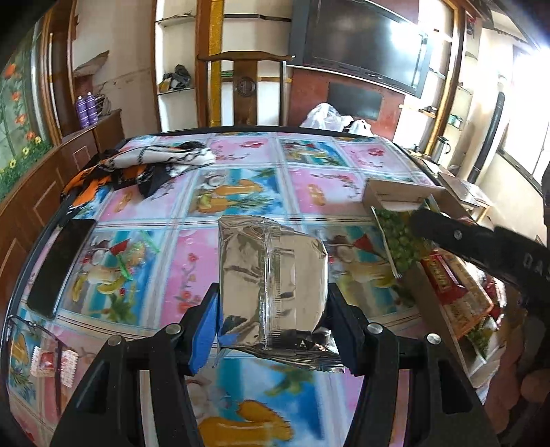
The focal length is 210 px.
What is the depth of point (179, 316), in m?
0.164
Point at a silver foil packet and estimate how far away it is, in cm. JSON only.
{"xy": [274, 273], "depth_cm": 10.6}
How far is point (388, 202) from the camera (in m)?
0.304
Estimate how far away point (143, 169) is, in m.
0.299
